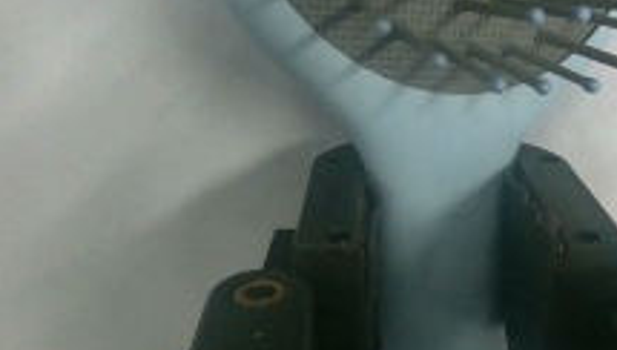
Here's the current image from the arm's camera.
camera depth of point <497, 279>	8.7 cm
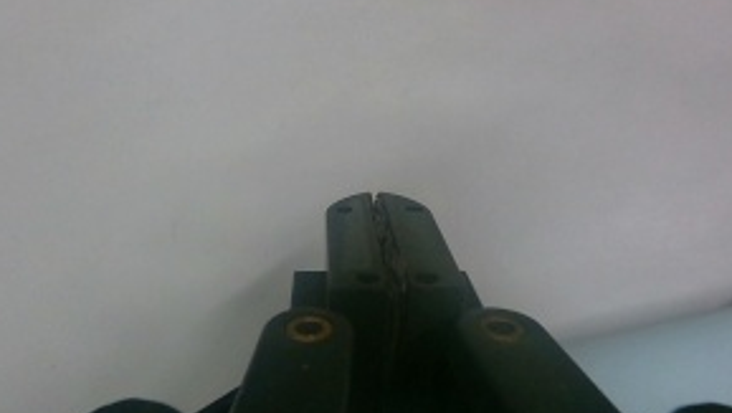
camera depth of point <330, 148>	15.7 cm
